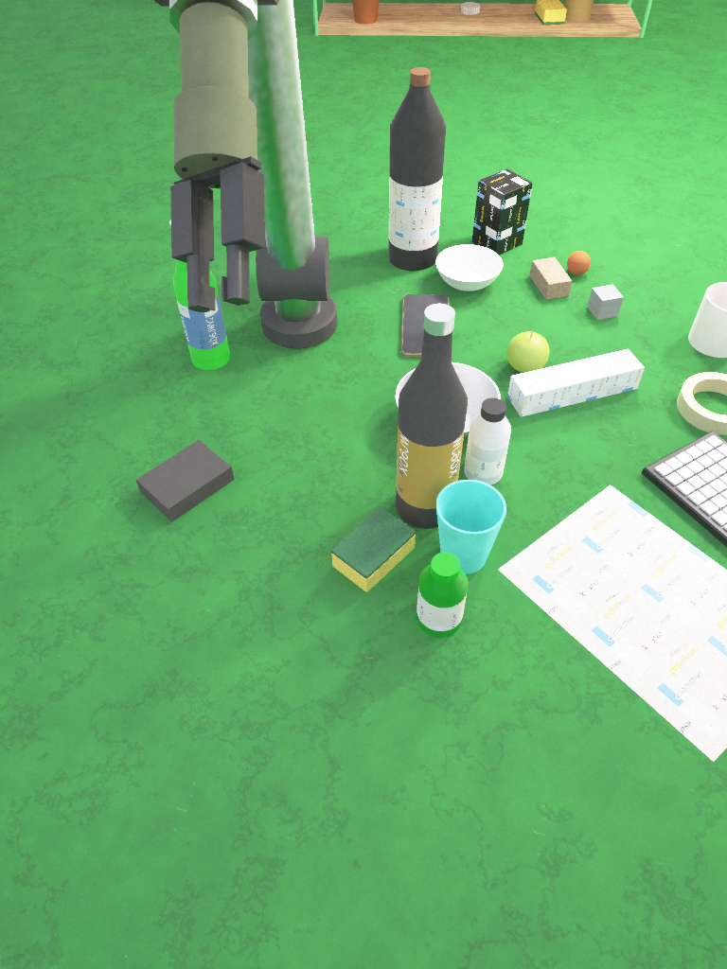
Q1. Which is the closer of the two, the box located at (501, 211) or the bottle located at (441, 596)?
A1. the bottle

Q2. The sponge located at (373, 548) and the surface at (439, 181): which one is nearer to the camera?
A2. the sponge located at (373, 548)

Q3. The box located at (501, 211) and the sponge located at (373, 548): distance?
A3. about 27.7 inches

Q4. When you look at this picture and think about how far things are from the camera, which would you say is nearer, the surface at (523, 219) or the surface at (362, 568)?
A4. the surface at (362, 568)

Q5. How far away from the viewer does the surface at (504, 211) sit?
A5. about 49.4 inches

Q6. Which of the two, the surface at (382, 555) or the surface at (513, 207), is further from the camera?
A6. the surface at (513, 207)

